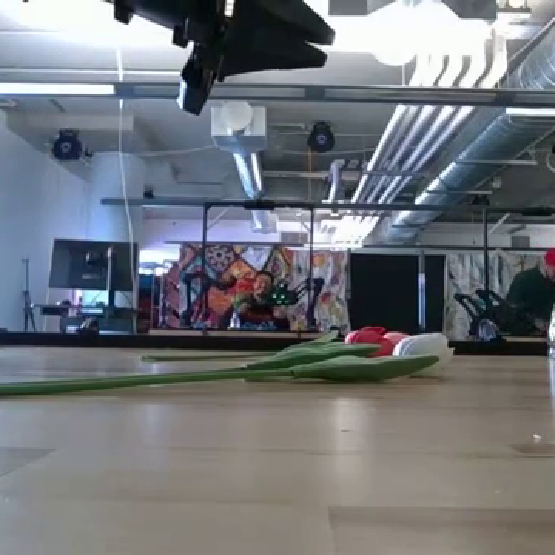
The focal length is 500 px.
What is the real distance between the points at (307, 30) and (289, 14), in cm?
1.6
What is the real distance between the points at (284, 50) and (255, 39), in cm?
2.2
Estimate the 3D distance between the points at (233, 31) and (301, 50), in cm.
5.0
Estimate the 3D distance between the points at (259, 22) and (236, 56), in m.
0.033
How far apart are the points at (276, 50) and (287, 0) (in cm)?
3.4
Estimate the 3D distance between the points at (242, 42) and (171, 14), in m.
0.052
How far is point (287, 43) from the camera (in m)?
0.365
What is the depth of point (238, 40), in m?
0.358
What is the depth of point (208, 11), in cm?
33.6
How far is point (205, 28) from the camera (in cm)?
34.9
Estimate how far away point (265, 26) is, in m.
0.331
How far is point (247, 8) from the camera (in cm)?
31.6
